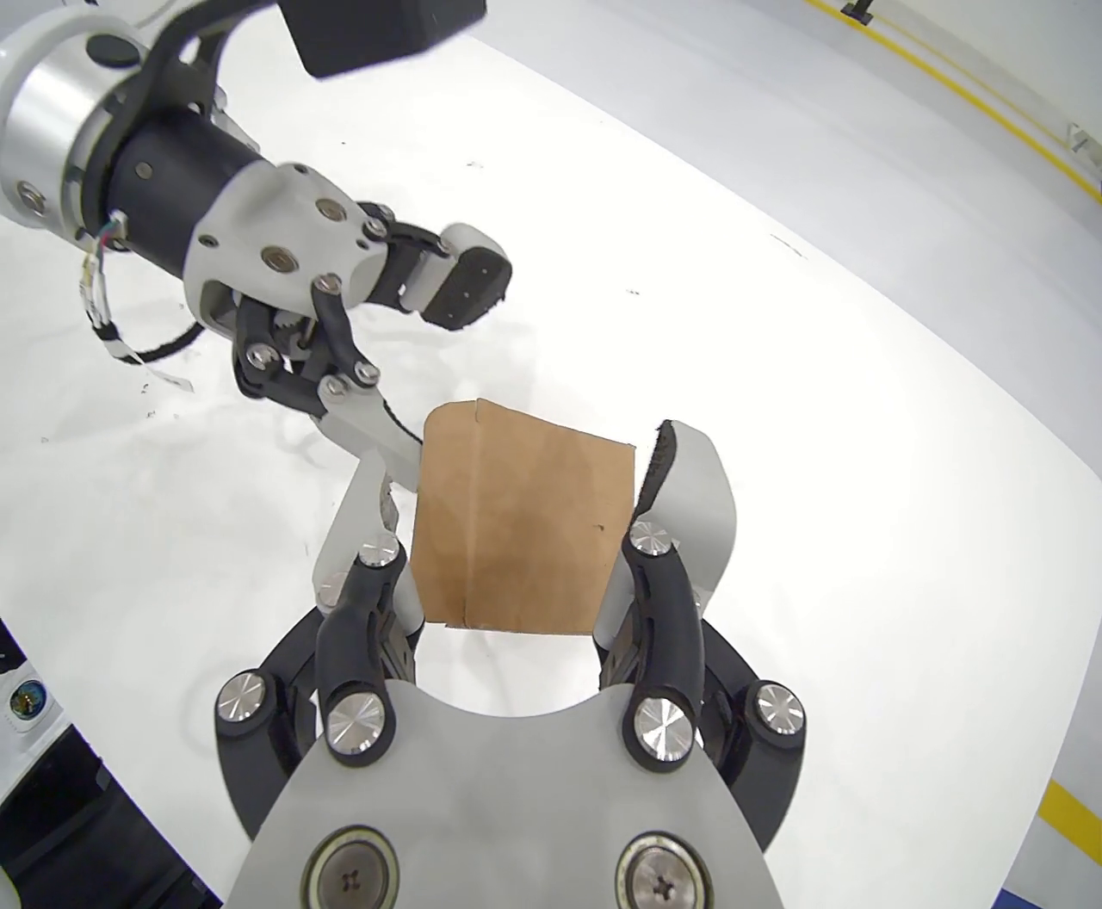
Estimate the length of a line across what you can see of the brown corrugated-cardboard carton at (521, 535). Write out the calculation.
Actual span ≈ 7.9 cm
Edges: (511, 630), (534, 418)
Apparent span = √((534 − 511)² + (630 − 418)²) = 213 px
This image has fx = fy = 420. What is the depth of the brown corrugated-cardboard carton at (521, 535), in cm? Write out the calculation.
Distance from the camera = focal length × actual span ÷ apparent span = 420 × 7.9 ÷ 213 = 15.6 cm
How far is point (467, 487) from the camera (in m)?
0.148
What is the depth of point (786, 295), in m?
0.321
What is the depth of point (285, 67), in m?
0.372
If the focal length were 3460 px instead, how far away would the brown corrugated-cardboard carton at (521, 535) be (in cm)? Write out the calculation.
Distance from the camera = focal length × actual span ÷ apparent span = 3460 × 7.9 ÷ 213 = 128.3 cm
